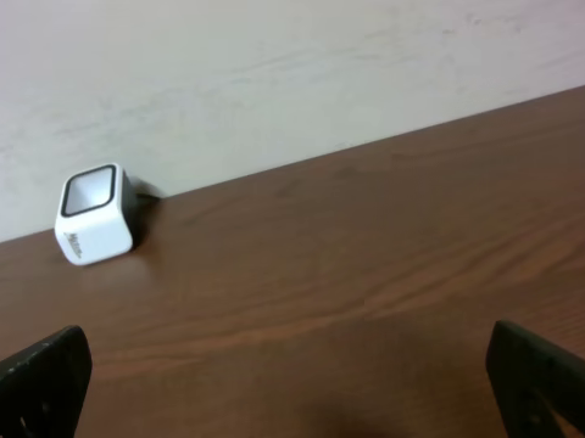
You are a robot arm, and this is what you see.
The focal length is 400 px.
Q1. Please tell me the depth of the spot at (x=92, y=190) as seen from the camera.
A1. Roughly 0.51 metres.

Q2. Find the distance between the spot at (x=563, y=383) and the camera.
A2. Somewhere near 0.07 metres.

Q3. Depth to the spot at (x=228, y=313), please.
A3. The camera is 0.36 metres from the spot at (x=228, y=313).

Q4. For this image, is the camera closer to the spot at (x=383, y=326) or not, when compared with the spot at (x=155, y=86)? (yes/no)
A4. Yes.

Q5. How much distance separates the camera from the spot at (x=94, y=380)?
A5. It's about 0.33 metres away.

